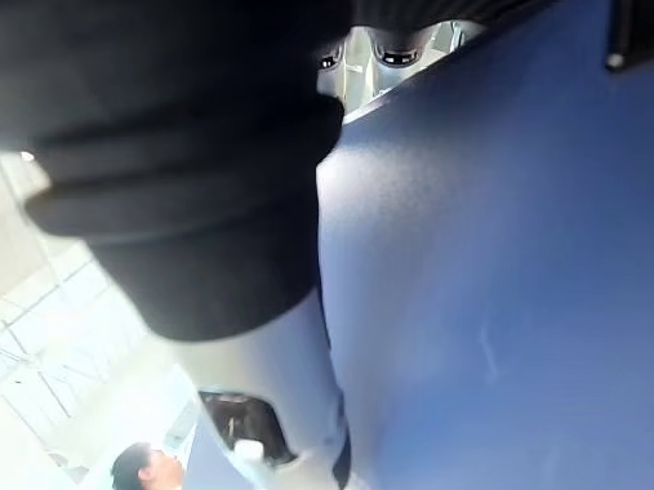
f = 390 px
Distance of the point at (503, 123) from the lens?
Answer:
About 10.0 cm
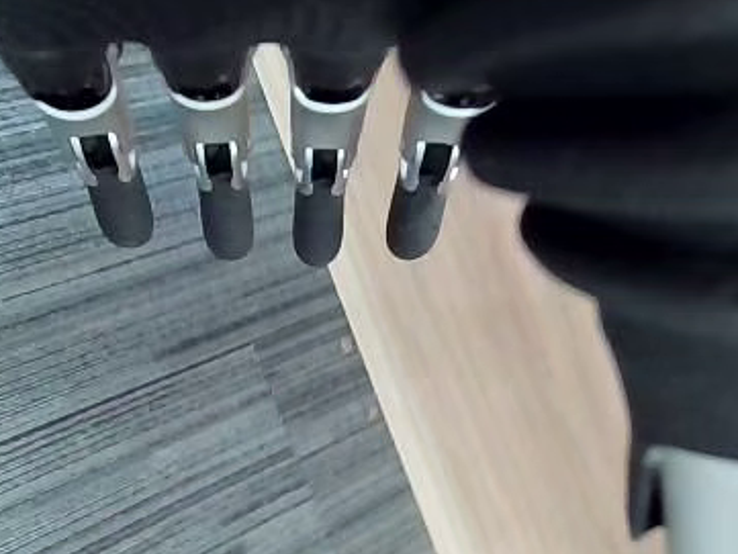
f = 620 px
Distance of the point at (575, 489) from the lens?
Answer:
About 73.0 cm
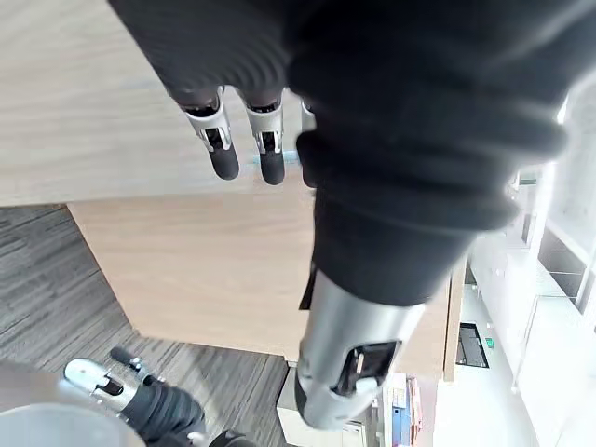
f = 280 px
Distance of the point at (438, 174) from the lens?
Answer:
About 4.7 cm
